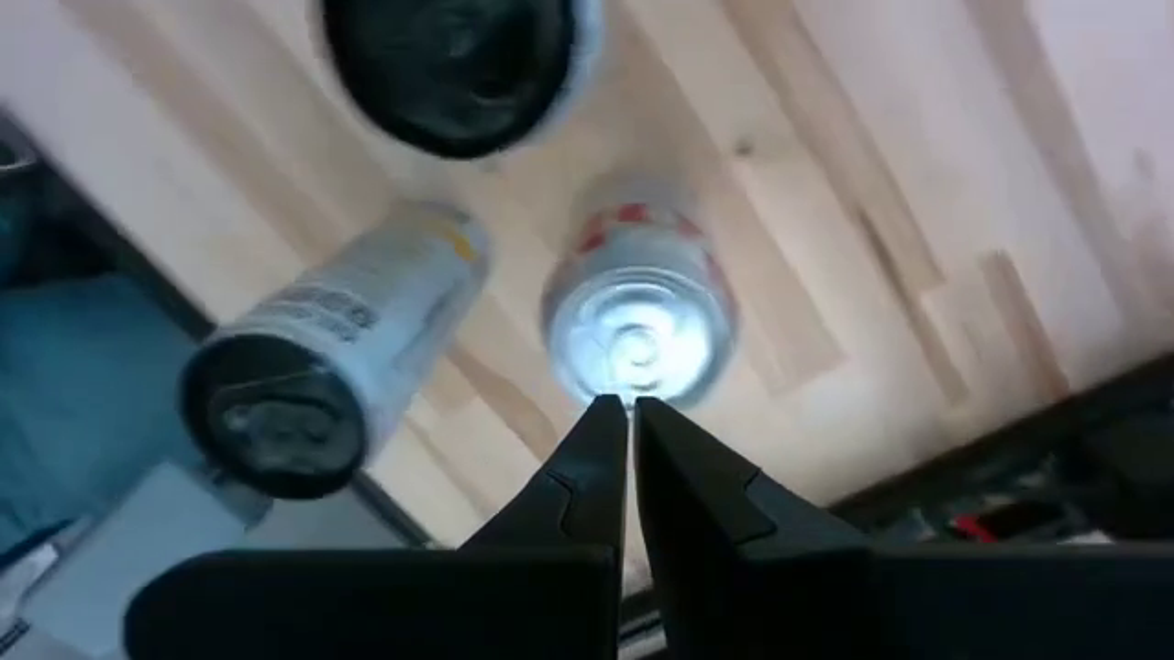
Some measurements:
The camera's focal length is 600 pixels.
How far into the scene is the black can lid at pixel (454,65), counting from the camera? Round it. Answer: 5 in
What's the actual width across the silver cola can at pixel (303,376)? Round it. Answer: 2 in
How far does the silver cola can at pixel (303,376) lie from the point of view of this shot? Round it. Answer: 6 in
